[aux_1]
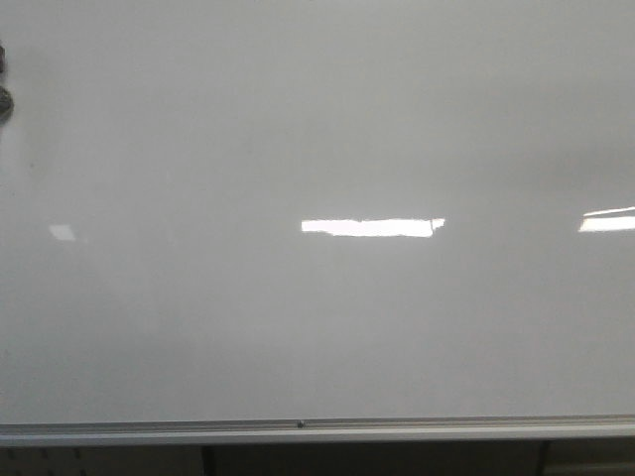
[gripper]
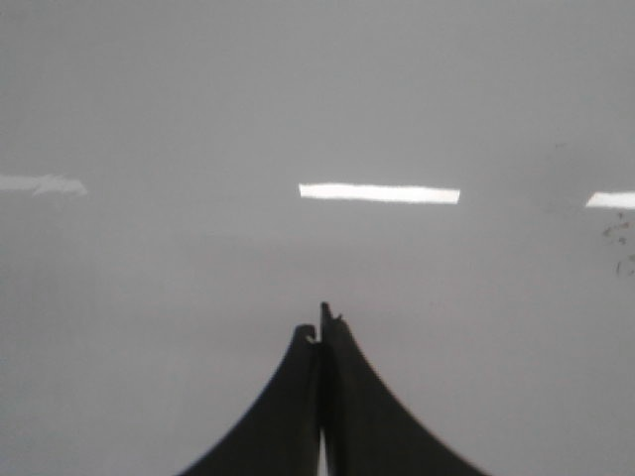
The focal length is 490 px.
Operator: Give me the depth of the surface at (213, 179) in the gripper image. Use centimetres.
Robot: 44.8
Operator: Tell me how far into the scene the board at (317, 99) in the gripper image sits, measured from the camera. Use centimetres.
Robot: 44.8
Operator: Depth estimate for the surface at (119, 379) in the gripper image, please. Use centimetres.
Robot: 44.7
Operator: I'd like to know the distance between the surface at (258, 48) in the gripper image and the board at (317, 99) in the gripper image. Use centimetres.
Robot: 7.3
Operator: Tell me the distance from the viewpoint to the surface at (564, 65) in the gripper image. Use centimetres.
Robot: 44.3
